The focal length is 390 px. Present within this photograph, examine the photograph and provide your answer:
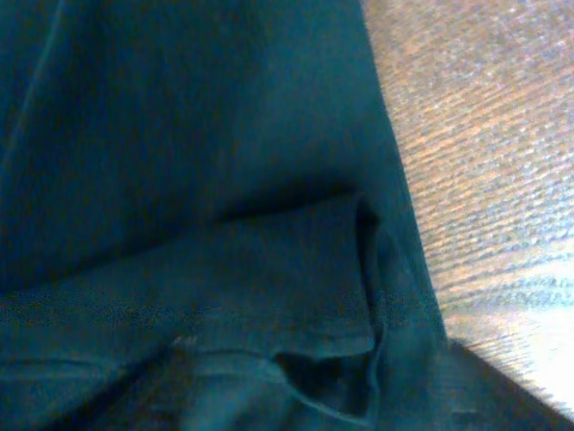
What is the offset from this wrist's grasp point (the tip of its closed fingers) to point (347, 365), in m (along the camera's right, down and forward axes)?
(0.016, 0.021, 0.049)

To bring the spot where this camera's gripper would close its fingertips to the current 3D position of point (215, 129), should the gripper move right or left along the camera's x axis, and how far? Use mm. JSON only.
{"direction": "left", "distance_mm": 37}

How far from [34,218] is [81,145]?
0.172 feet

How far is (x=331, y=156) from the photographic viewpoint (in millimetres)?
148

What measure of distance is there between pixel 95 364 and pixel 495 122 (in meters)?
0.21

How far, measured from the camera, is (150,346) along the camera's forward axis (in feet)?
0.61

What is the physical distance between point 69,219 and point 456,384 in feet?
0.65

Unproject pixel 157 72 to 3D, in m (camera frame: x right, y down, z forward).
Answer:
(-0.059, -0.065, 0.181)

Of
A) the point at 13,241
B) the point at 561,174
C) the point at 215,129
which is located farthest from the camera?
the point at 13,241

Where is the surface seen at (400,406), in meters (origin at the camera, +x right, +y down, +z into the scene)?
(0.041, 0.070, 0.139)

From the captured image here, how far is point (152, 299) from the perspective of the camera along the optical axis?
0.604ft

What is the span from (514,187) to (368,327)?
7.0cm

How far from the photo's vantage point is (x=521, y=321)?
12.7 cm

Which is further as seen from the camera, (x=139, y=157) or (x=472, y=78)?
(x=139, y=157)

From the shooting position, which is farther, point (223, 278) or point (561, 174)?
point (223, 278)

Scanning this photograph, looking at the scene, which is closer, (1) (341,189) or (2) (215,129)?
(1) (341,189)

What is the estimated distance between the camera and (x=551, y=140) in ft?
0.40

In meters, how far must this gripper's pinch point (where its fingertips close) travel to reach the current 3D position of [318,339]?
0.05

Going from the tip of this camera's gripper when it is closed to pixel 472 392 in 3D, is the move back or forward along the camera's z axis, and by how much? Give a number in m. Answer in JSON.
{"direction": "back", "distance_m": 0.019}

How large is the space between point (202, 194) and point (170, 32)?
0.07 meters

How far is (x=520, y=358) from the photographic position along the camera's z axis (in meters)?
0.13

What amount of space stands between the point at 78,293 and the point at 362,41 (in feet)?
0.60

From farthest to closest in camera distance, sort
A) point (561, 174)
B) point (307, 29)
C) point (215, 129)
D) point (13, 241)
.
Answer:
point (13, 241) → point (215, 129) → point (307, 29) → point (561, 174)

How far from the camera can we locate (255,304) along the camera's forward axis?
159mm

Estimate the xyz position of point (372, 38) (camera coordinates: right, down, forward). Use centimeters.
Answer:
(3.2, -6.6, 14.3)

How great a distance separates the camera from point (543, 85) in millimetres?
120

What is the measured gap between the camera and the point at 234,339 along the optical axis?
0.534ft
